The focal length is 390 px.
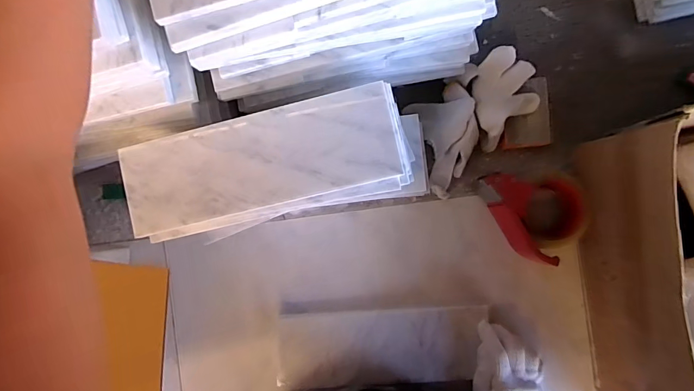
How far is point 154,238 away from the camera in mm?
453

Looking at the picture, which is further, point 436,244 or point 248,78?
point 436,244

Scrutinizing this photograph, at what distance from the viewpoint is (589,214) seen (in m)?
0.503

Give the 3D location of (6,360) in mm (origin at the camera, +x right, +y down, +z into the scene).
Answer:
(-144, 70, 165)

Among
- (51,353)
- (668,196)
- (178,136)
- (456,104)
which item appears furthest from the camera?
(456,104)

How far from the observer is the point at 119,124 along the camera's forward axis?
485mm

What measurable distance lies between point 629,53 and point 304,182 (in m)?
0.507

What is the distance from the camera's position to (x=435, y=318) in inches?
21.28

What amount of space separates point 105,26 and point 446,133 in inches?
16.04

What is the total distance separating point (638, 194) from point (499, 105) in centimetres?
19.0

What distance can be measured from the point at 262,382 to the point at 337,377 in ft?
0.371

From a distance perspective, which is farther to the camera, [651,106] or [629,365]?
[651,106]

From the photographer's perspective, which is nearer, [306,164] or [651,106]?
[306,164]

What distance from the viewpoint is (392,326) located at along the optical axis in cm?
54.8

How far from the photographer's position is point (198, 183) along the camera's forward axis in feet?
1.415

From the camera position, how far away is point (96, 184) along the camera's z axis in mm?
621

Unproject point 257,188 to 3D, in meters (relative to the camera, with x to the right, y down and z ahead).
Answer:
(-0.097, -0.007, 0.426)

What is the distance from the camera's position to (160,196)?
43.4 cm

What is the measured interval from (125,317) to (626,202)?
0.544 m

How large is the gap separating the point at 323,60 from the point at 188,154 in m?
0.186

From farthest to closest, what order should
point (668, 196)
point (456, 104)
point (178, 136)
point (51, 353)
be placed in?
point (456, 104) > point (178, 136) > point (668, 196) > point (51, 353)

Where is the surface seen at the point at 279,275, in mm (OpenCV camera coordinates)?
(-102, 122, 589)

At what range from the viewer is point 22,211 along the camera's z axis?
186mm
